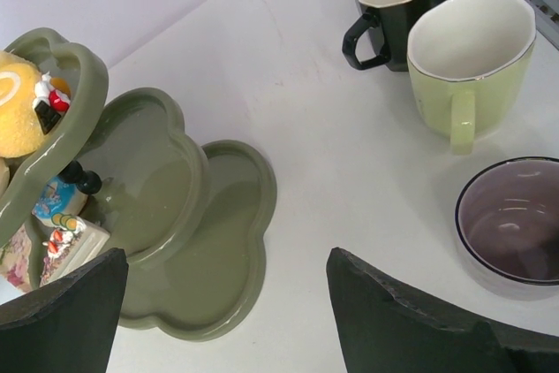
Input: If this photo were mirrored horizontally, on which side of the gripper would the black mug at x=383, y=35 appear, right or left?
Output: Left.
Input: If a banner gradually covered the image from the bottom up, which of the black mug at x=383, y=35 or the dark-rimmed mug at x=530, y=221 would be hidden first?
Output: The dark-rimmed mug.
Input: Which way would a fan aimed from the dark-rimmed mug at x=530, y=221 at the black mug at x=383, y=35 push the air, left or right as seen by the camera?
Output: Left.
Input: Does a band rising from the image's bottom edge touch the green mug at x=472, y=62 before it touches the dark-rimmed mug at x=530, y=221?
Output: No.
